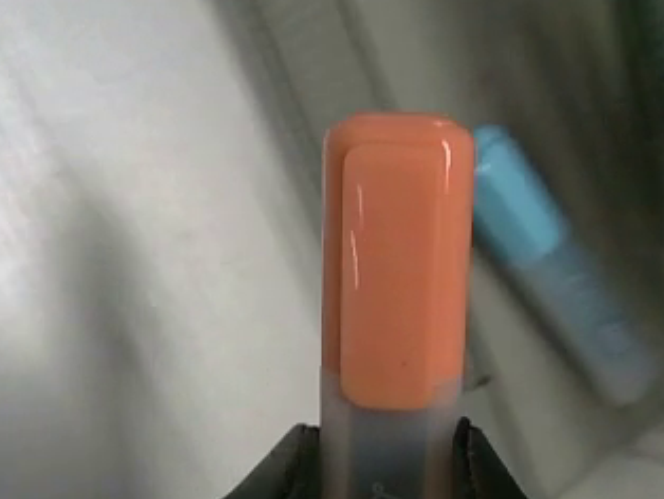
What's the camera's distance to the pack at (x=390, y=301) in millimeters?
no pack in this image
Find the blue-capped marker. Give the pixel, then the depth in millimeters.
(x=559, y=288), 280 mm
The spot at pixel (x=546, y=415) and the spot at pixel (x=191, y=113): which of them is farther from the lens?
the spot at pixel (x=546, y=415)
